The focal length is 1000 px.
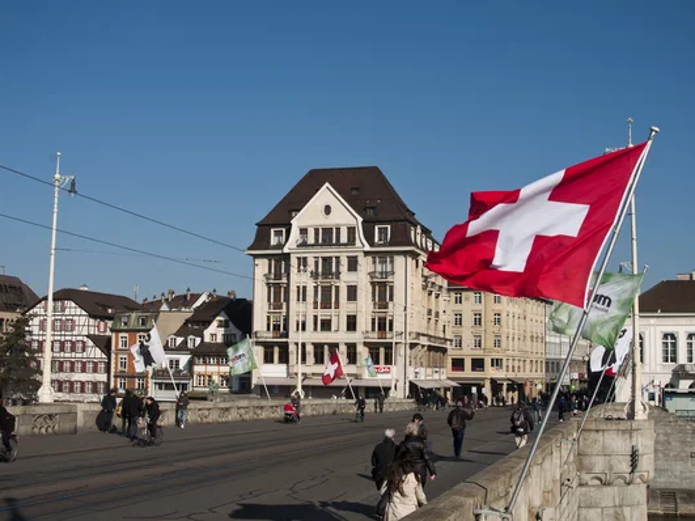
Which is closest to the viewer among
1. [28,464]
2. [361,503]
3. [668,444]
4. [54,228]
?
[361,503]

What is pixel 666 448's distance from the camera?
44.5 m

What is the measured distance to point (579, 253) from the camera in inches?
395

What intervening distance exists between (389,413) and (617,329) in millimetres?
43764

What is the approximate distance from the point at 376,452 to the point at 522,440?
1449 centimetres

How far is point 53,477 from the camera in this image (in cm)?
2069

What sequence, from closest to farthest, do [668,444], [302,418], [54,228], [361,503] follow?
1. [361,503]
2. [54,228]
3. [668,444]
4. [302,418]

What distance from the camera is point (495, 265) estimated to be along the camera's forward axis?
1052 cm

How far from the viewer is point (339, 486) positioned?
20.7 meters

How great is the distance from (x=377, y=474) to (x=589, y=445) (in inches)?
460

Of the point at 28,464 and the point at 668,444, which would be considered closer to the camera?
the point at 28,464

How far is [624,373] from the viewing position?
4462cm

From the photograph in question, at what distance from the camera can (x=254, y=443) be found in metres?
33.6

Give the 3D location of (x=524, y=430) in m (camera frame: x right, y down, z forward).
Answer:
(4.99, 4.79, 28.21)

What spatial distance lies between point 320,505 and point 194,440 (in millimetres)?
17239

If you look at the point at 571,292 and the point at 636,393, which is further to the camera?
the point at 636,393

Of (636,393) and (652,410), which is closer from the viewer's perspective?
(636,393)

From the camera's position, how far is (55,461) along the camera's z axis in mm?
24392

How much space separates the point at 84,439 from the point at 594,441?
15919 millimetres

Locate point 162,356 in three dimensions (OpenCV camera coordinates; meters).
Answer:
(-7.47, 3.89, 40.39)

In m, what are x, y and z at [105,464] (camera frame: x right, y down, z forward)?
(-5.89, 4.95, 24.29)

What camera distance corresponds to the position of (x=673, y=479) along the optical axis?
44028 mm

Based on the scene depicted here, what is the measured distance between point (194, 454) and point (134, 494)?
31.0 ft
